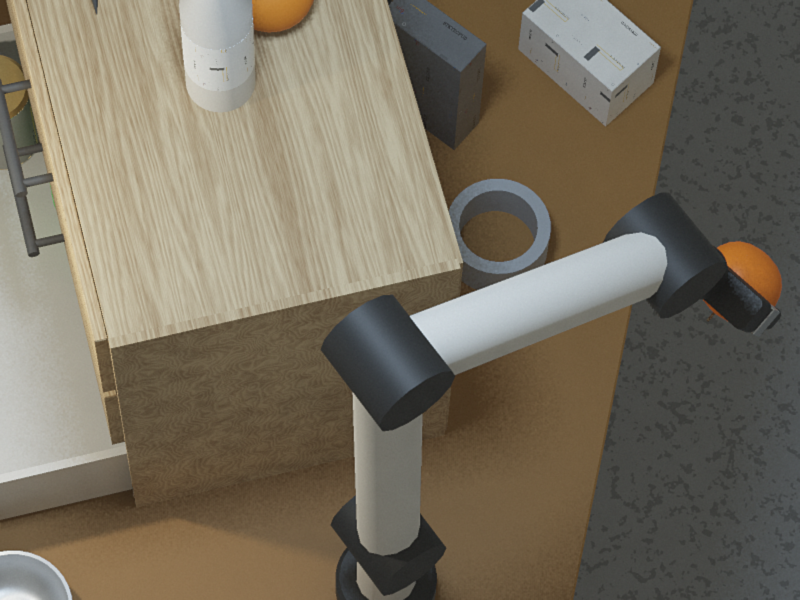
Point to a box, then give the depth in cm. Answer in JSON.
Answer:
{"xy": [590, 53], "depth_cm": 314.8}

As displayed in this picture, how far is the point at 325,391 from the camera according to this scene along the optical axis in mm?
2889

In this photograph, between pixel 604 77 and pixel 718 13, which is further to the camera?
pixel 718 13

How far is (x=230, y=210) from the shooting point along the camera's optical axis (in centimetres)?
272.6

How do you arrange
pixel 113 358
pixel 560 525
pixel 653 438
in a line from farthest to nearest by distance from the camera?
pixel 653 438 → pixel 560 525 → pixel 113 358

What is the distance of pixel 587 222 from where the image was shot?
3.163 m

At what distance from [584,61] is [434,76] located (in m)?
0.160

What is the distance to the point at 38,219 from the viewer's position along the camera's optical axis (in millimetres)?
3139

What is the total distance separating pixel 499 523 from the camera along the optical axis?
3038 mm

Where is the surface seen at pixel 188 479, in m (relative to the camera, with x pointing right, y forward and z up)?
(-0.197, 3.004, -0.167)

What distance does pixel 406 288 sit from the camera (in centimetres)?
271.9

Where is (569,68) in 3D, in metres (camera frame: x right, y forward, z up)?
(0.167, 3.173, 0.228)

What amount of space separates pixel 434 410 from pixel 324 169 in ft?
1.151

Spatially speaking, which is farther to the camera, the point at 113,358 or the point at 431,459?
the point at 431,459

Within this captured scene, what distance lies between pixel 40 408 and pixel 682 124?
143.7cm

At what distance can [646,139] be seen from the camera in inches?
125.99

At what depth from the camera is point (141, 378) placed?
275.1 cm

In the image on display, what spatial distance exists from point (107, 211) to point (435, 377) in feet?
1.347
